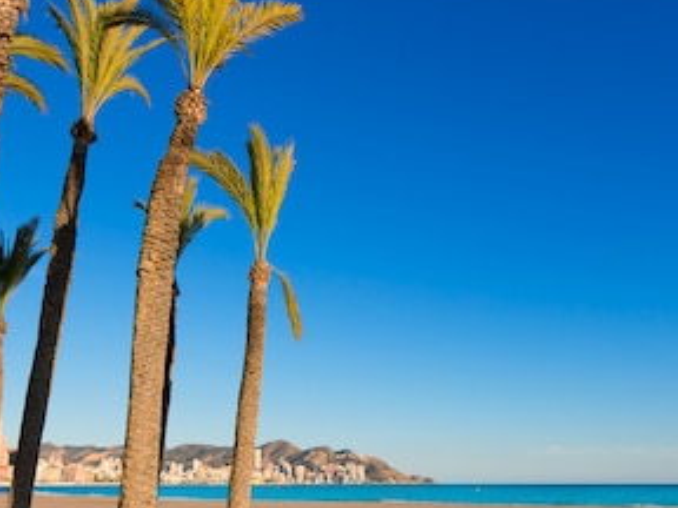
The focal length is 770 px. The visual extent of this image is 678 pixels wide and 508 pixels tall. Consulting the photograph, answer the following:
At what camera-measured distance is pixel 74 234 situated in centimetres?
1514

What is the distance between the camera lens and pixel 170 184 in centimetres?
1251

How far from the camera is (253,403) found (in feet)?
51.6

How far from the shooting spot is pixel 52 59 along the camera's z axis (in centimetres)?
1480

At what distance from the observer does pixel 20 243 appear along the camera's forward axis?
2018 centimetres

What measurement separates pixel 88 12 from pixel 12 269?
7382 mm

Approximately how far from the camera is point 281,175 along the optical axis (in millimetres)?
16415

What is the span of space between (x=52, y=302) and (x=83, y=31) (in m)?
5.15

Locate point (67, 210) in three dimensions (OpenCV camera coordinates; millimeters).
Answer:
(-5014, -780, 15135)

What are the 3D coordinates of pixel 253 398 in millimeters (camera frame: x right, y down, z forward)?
(-1675, 2940, 15745)

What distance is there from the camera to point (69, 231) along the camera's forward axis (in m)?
15.1

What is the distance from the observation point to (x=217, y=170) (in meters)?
16.3

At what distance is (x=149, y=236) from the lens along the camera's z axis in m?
12.3

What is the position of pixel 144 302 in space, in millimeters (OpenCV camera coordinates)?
(-2919, 763, 12197)

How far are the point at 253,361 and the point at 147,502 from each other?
4383 mm
